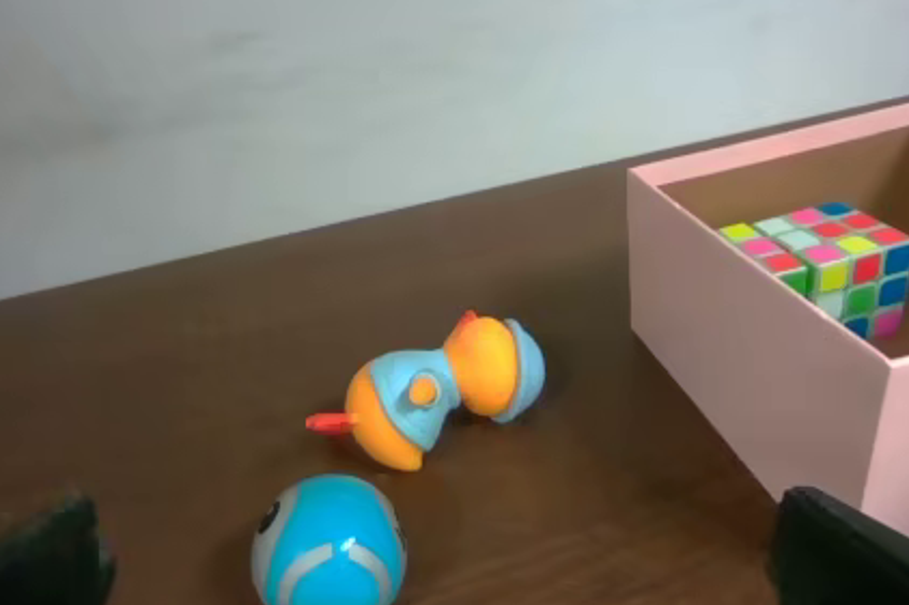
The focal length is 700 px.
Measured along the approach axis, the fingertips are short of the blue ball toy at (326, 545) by eleven centimetres.
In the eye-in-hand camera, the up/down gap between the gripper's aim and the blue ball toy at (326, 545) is twelve centimetres down.
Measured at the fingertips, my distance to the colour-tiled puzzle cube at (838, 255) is thirty-two centimetres.
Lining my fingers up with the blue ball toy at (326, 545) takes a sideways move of four centimetres to the left.
